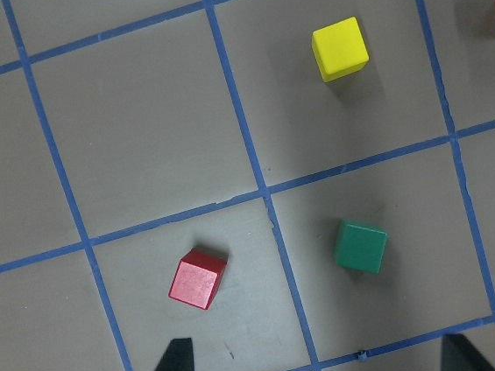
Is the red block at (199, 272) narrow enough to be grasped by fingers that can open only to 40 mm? No
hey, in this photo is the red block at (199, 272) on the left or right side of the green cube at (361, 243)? Left
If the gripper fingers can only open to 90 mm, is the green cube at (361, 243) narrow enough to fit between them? Yes
